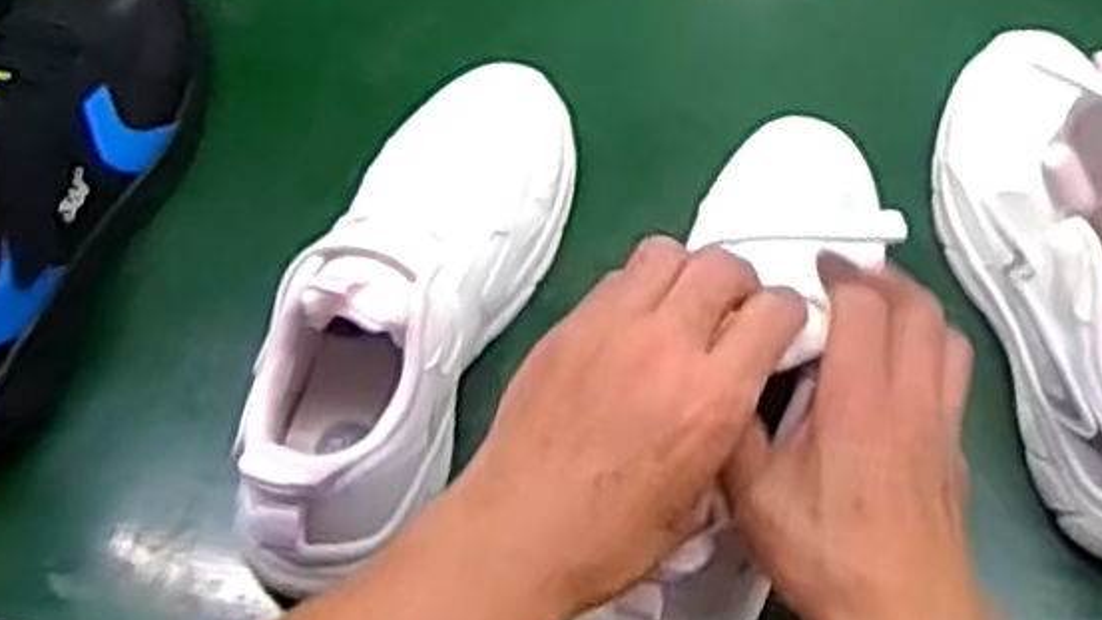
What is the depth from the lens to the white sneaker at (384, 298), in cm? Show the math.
Edges: (528, 65), (269, 592)
Real span across the view ≈ 26.3 cm
Apparent span = √((528 - 269)² + (592 - 65)²) = 587 px
Focal length ≈ 1340 px
Distance = focal length · real span / apparent span = 1340 · 26.3 / 587 = 60.0 cm
